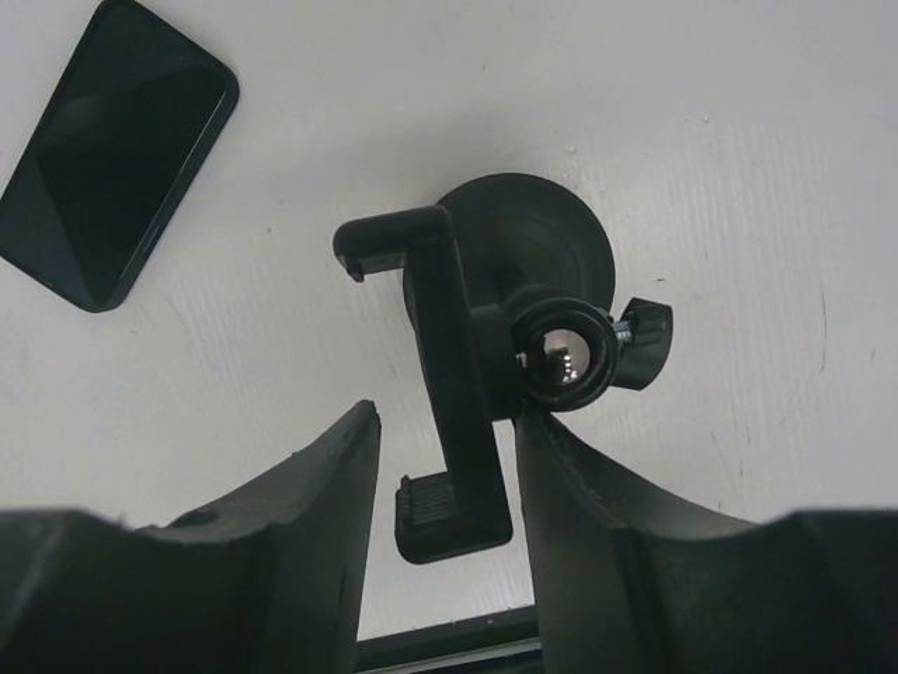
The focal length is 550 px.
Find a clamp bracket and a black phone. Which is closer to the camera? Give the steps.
Clamp bracket: pixel (449, 367), depth: about 12.9 cm
Black phone: pixel (119, 148), depth: about 27.7 cm
Compare the depths: 12.9 < 27.7
Closer: clamp bracket
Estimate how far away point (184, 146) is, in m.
0.277
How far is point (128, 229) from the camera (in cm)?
28.6
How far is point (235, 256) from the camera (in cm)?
29.7
